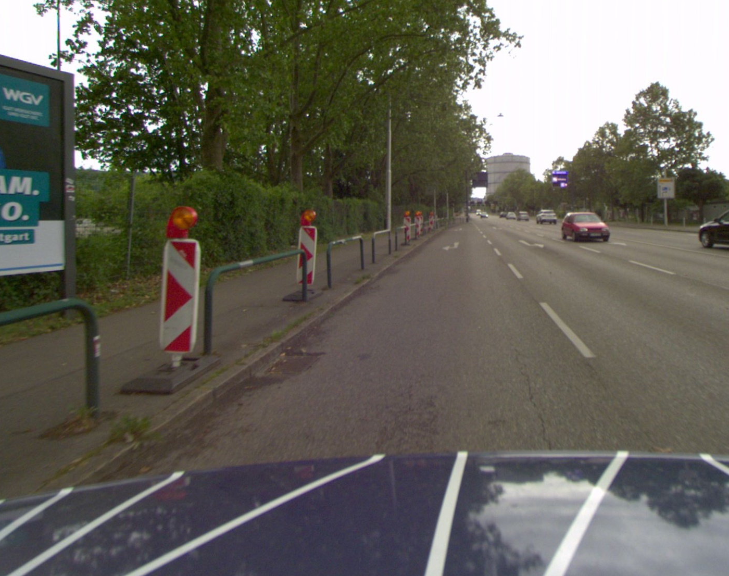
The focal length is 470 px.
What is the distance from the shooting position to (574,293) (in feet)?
28.1

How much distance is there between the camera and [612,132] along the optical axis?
55.7m

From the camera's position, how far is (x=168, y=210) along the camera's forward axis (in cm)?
1129

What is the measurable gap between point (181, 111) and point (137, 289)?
1900 centimetres

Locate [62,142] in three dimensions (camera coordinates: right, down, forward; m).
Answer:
(-3.97, -2.04, 7.27)

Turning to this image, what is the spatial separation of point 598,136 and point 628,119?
52.5ft

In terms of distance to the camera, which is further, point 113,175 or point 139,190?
point 139,190

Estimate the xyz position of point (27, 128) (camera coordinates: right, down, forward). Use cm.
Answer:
(-419, -211, 693)

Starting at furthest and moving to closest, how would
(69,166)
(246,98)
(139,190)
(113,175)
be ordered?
1. (246,98)
2. (139,190)
3. (113,175)
4. (69,166)

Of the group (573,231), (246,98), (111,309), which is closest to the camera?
(111,309)

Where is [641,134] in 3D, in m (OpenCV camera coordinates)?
(27.99, -15.19, 41.54)

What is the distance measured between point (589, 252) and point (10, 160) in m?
15.3

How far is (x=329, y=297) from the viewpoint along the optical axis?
9609mm

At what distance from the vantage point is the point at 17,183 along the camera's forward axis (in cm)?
694

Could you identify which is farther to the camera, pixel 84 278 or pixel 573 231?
pixel 573 231

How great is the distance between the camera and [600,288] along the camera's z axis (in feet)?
29.1

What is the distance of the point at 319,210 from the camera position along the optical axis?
2209cm

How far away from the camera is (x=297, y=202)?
19.3 meters

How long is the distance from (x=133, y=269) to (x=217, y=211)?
306 centimetres

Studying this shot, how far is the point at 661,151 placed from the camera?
39.1 metres

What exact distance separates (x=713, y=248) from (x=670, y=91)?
35675 mm

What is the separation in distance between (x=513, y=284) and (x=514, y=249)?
8633mm

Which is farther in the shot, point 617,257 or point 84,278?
point 617,257
